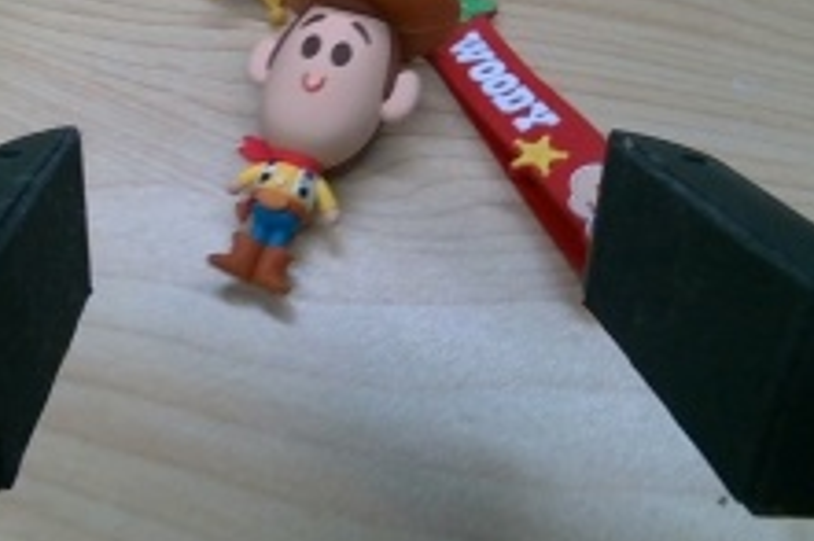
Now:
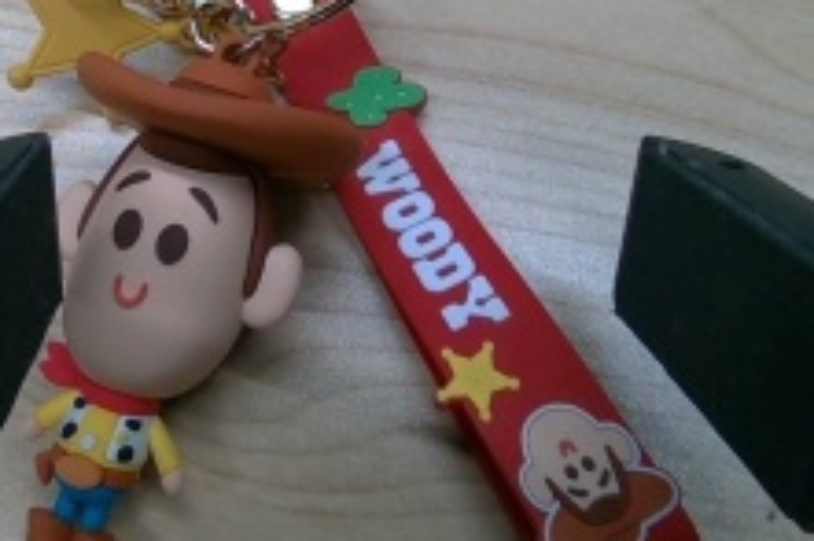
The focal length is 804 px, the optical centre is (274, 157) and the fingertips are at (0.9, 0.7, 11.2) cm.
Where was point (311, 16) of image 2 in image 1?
out of view
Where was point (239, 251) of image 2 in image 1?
[382, 67]
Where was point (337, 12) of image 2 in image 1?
out of view
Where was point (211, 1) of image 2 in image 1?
out of view
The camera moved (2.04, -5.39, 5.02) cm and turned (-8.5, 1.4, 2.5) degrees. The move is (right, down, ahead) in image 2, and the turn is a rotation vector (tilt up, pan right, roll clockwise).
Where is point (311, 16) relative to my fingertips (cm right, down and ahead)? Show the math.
Match in image 1: out of view, so can't triangulate
Depth by eye: about 12.3 cm
Right of the camera = (x - centre x) * depth / focal length = (311 - 274) * 12.3 / 804 = 0.6 cm
Down from the camera = (y - centre y) * depth / focal length = (16 - 157) * 12.3 / 804 = -2.2 cm
From the fingertips = (right, down, depth) - fingertips = (0.6, -2.2, 12.3) - (0.9, 0.7, 11.2) = (-0.3, -2.9, 1.1) cm
Between the fingers? no
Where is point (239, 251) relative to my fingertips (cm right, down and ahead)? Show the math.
Match in image 1: (382, 67)
Lens distortion: small
Without the rotation = (382, 67) rotated by (8.5, -1.4, -2.5) degrees = (358, -61)
Parallax in y = -61 - 251 = -312 px
Pixels from centre = -61 - 157 = -218 px
Depth = (focal length * move down - pixels from centre * move ahead) / parallax = (804 * (-5.39) - (-218) * 5.02) / (-312) = (-4333.56 - (-1094.36)) / (-312) = -3239.2 / (-312) = 10.4 cm
Right of the camera = (x - centre x) * depth / focal length = (239 - 274) * 10.4 / 804 = -0.5 cm
Down from the camera = (y - centre y) * depth / focal length = (251 - 157) * 10.4 / 804 = 1.2 cm
From the fingertips = (right, down, depth) - fingertips = (-0.5, 1.2, 10.4) - (0.9, 0.7, 11.2) = (-1.4, 0.5, -0.8) cm
Between the fingers? yes
